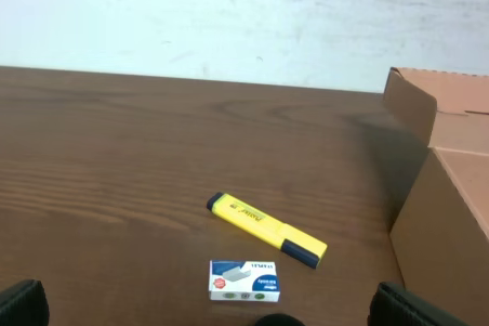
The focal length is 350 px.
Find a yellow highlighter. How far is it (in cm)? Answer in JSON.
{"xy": [279, 234], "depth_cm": 30.9}
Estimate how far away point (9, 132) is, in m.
0.45
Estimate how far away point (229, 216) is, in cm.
33.1
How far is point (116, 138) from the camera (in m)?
0.45
